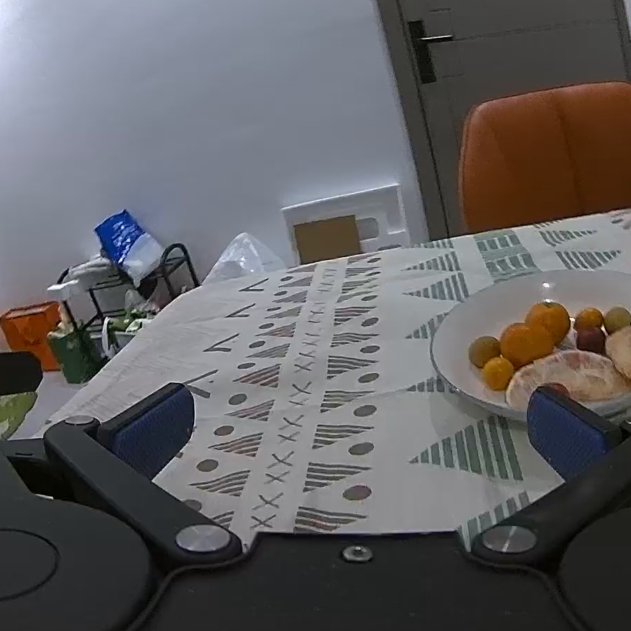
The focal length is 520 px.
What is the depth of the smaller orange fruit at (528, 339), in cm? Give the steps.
Physical size ≈ 4.1 cm
Edges: (501, 352), (549, 331)
Apparent size = √((549 − 501)² + (352 − 331)²) = 52 px
Distance from the camera = focal length × physical size ÷ apparent size = 520 × 4.1 ÷ 52 = 41.0 cm
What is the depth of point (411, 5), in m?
1.670
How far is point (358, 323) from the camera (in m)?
0.541
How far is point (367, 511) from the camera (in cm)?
30.4
